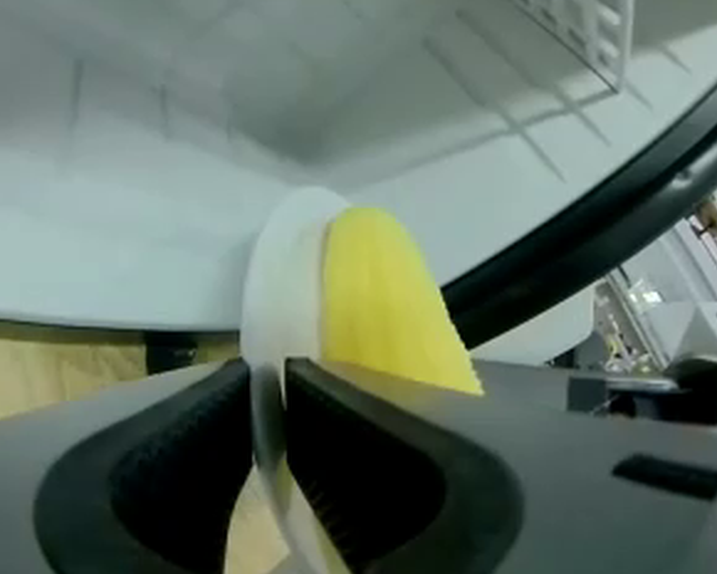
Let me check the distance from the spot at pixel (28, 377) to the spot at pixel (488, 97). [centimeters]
Estimated: 34.7 cm.
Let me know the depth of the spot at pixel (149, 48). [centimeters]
The spot at pixel (149, 48) sits about 20.1 cm away.
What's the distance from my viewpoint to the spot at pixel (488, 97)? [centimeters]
Roughly 27.2 cm.
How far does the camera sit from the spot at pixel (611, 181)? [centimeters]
Its depth is about 24.6 cm.
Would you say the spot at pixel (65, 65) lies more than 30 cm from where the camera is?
no
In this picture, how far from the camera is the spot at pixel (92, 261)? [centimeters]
Maybe 13.0 cm.
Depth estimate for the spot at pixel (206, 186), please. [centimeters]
21.4 cm from the camera.
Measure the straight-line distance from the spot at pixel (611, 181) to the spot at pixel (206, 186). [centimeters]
I get 27.9 cm.
